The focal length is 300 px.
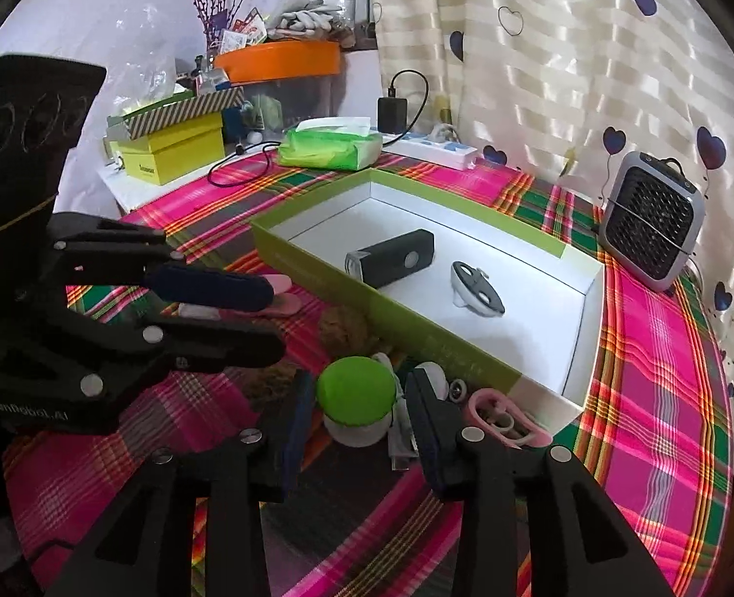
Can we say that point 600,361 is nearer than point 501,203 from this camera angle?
Yes

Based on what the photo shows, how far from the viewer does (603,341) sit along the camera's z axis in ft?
0.58

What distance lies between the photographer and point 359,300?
0.558 feet

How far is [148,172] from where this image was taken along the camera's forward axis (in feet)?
1.30

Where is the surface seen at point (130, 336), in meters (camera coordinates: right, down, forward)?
(-0.072, 0.011, 0.070)

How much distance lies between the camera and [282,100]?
49.0 centimetres

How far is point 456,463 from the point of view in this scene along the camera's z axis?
0.226 feet

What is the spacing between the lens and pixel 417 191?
27.3 cm

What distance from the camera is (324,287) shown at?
188mm

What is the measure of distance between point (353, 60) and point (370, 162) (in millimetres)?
363

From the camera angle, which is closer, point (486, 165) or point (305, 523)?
point (305, 523)

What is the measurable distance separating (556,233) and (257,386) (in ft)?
1.10

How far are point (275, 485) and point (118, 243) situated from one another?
0.413 ft

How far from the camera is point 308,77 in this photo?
485mm

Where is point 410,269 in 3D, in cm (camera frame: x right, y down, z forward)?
(3.1, -2.1, 21.6)

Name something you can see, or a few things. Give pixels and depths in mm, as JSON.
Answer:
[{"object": "green box", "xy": [311, 272], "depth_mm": 188}, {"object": "small grey-white gadget", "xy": [475, 294], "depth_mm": 180}, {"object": "pink clip", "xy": [502, 417], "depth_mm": 128}, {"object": "green-capped mushroom toy", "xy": [355, 400], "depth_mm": 119}]

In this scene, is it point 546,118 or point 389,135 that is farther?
point 389,135

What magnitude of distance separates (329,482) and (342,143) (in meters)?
0.39
